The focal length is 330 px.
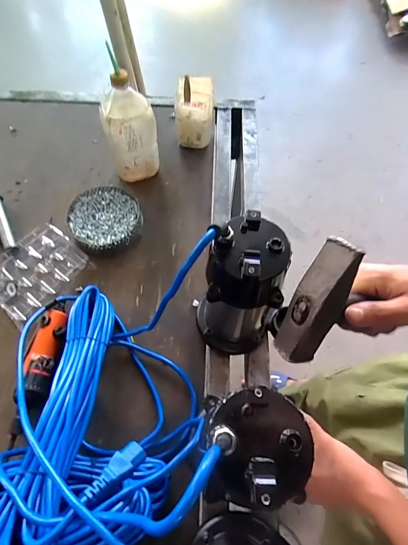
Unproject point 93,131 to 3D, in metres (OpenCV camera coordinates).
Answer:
(-0.272, -0.346, 0.800)

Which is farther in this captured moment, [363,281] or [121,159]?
[121,159]

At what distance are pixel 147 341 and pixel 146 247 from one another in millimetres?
188

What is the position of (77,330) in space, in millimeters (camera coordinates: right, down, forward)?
(-183, 83, 470)

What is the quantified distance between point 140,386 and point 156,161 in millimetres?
452

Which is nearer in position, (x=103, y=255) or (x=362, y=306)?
(x=362, y=306)

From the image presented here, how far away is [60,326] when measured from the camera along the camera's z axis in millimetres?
519

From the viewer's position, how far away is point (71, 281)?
1.892 feet

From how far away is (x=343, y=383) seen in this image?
1.783 ft

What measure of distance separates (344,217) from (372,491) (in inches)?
75.36

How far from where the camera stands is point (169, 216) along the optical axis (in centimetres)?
66.4

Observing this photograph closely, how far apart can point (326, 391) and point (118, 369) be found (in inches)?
14.23

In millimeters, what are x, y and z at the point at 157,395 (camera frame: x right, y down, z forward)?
(-70, 187, 494)

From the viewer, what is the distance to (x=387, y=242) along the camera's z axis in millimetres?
2044

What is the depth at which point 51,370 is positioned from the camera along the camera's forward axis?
0.490 meters

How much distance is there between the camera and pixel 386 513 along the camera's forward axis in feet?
1.117

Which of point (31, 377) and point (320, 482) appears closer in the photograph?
point (320, 482)

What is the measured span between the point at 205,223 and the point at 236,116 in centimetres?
38.1

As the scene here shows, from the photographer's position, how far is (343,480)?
0.382 meters

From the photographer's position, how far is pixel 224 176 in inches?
28.80

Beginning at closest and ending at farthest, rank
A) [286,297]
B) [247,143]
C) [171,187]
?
1. [171,187]
2. [247,143]
3. [286,297]

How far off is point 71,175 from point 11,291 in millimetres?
314

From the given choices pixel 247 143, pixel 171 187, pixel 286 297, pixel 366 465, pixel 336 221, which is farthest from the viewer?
pixel 336 221
